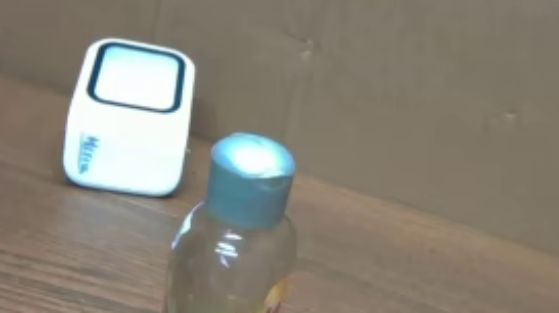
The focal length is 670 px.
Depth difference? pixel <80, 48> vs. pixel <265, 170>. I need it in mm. Roughly 458 millimetres
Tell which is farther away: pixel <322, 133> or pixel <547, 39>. Pixel <322, 133>
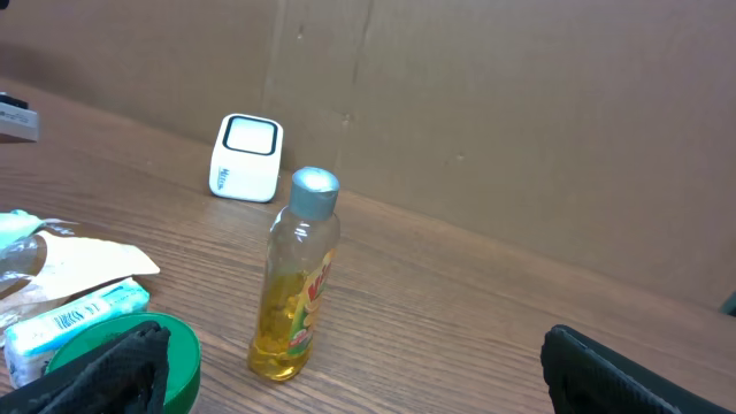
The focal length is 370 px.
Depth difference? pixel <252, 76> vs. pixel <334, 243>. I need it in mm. Roughly 363 millimetres
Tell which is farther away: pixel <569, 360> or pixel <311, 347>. Pixel <311, 347>
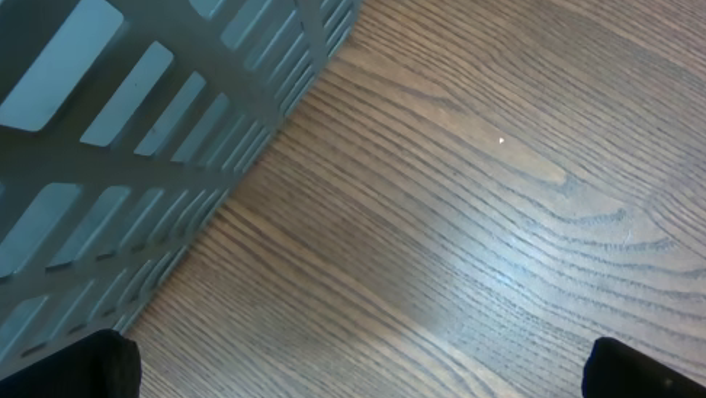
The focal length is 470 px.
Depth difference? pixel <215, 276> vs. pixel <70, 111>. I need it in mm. Roughly 185 millimetres
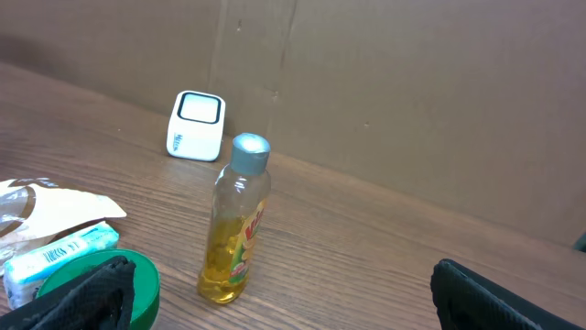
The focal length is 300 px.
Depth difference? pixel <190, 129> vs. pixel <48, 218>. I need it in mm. Roughly 227 millimetres
